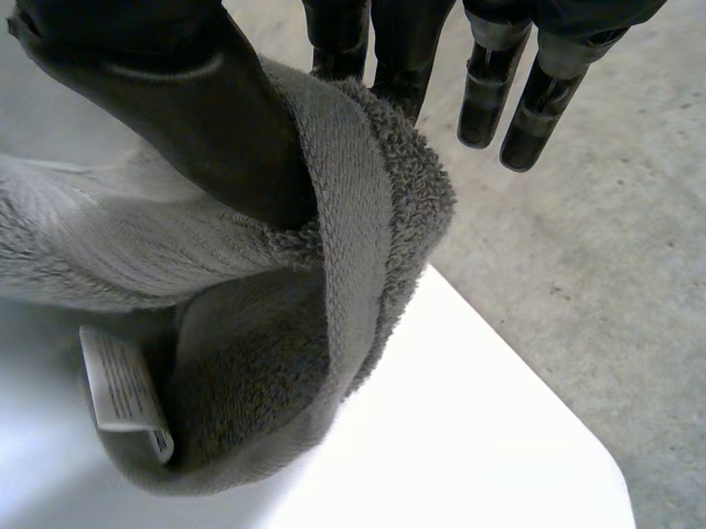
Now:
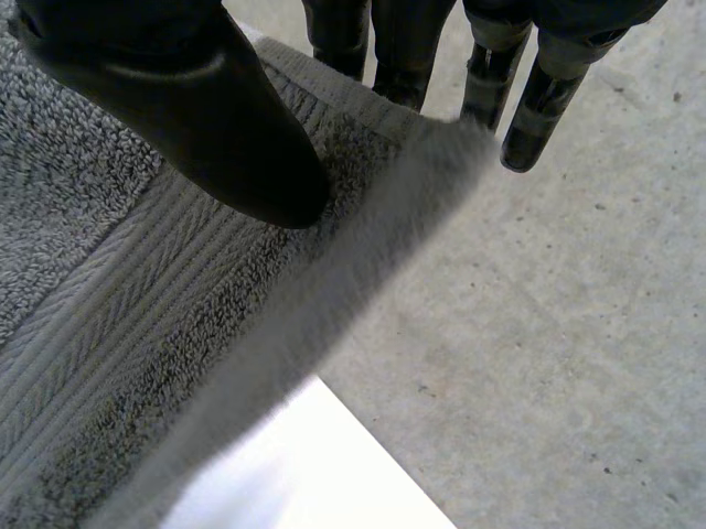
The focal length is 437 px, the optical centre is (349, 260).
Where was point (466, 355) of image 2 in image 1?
[607, 256]
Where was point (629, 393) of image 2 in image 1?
out of view
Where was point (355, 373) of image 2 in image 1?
[484, 275]
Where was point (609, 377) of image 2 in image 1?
out of view
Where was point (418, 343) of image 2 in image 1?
[554, 244]
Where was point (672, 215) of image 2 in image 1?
out of view
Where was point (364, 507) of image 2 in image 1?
[502, 395]
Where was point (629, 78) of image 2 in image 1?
out of view
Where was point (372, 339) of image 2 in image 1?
[503, 242]
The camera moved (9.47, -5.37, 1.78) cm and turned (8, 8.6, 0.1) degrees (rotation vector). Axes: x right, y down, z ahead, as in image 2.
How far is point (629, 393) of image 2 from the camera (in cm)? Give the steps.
Same point in image 1: out of view, so can't triangulate
Estimated depth ~ 54.5 cm
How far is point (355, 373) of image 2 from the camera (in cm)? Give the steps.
Same point in image 1: (484, 275)
Lens distortion: small
Corrected for the turn = (484, 275) rotated by (-8, -8.6, -0.1) degrees = (416, 335)
Parallax in x = 416 - 355 = 61 px
Pixels from centre = 416 - 349 = 67 px
Depth = (focal length * move right - pixels from centre * move ahead) / parallax = (437 * 9.47 - 67 * 1.78) / 61 = (4138.39 - 119.26) / 61 = 4019.13 / 61 = 65.9 cm
